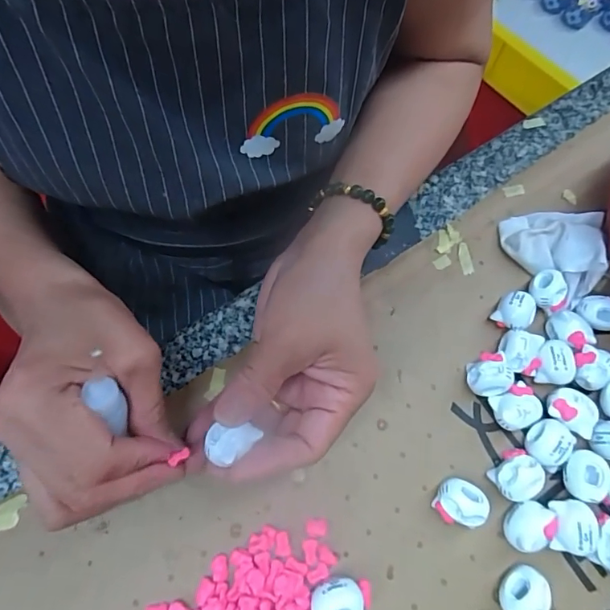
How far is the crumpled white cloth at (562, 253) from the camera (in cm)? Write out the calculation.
Edges: (501, 247), (606, 247)
Physical size ≈ 6.8 cm
Size in the image = 606 - 501 = 105 px
Focal length ≈ 460 px
Depth = focal length × physical size / size in the image = 460 × 6.8 / 105 = 29.8 cm
